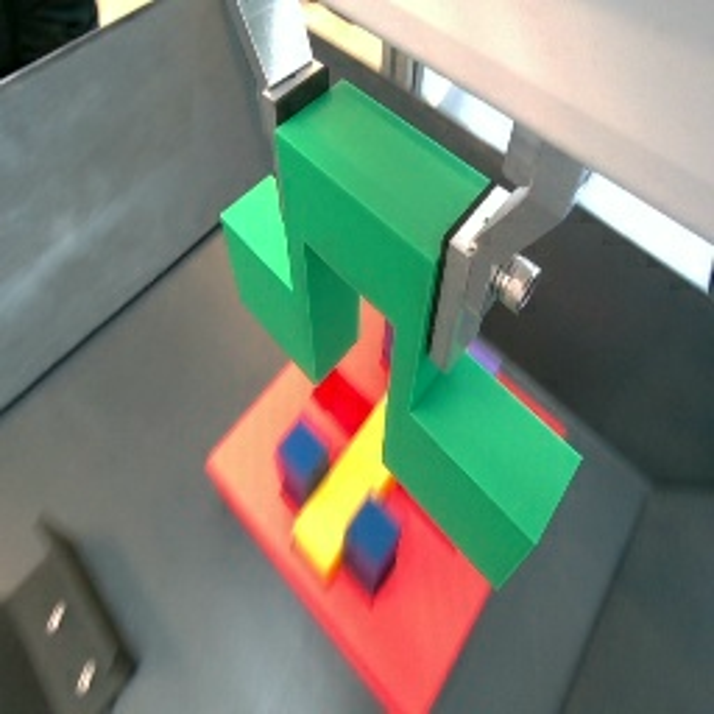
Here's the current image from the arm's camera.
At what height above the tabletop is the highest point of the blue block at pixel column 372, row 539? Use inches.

4.3 inches

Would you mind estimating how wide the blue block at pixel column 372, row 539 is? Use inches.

1.4 inches

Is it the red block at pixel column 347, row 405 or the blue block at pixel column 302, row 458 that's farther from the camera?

the red block

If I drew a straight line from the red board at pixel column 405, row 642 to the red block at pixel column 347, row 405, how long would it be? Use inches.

6.7 inches

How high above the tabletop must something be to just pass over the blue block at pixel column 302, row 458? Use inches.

4.3 inches

